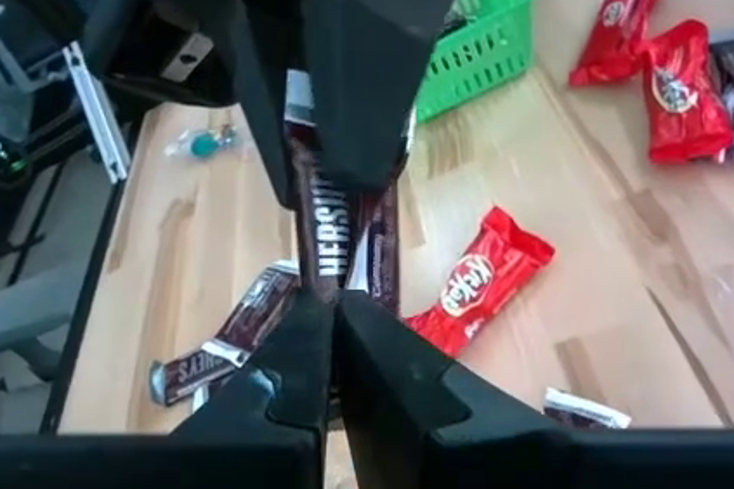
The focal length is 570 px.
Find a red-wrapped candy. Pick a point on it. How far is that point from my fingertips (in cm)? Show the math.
Where the fingertips would meet: at (342, 318), depth: about 10.9 cm
Red-wrapped candy: at (505, 255), depth: about 26.7 cm
Forward = object depth - fingertip depth = 26.7 - 10.9 = 15.8 cm
Right of the fingertips: about 9.3 cm
Down from the fingertips: about -0.2 cm
Distance = sqrt(forward^2 + right^2 + down^2) = sqrt(15.8^2 + 9.3^2 + (-0.2)^2) = 18.3 cm
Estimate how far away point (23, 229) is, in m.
2.710
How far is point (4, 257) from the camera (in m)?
2.619
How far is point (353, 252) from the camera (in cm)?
11.2
